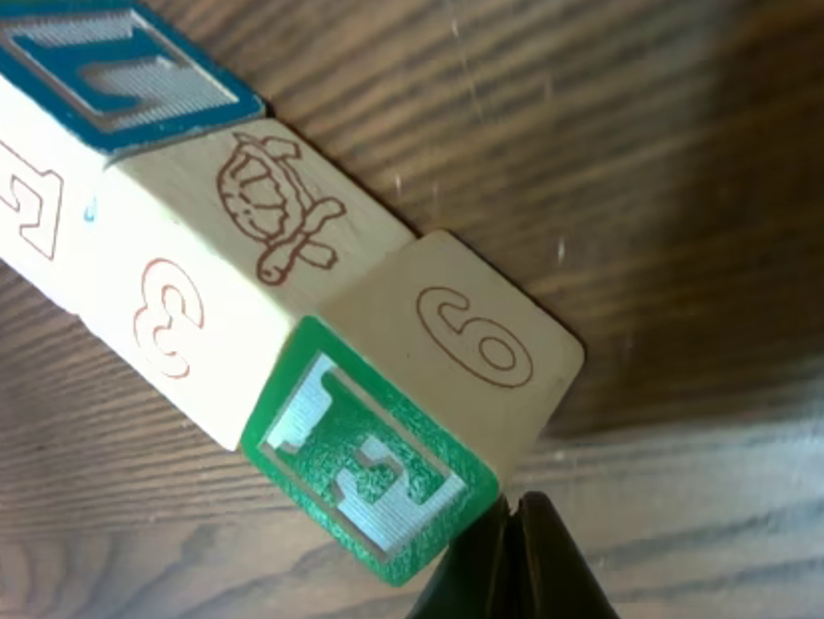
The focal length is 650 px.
**Question:** How wide do my fingers need to spread to hold the pale block seen at (240, 232) in meters?
**Answer:** About 0.031 m.

**Question:** I want to know how far the pale block seen at (240, 232) is from the camera. (Unit: meters)
**Answer:** About 0.084 m.

